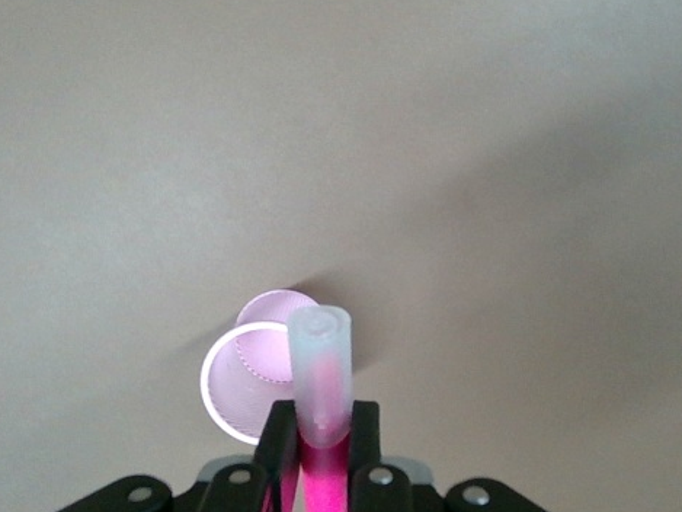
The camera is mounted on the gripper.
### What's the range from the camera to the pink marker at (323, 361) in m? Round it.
0.14 m

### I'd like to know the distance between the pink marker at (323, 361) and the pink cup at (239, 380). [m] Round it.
0.33 m

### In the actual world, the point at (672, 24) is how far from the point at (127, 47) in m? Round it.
0.43 m

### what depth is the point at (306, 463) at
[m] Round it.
0.16 m

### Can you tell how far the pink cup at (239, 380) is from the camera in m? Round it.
0.45 m

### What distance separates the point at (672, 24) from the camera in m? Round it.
0.43 m

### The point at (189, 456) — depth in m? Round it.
0.51 m

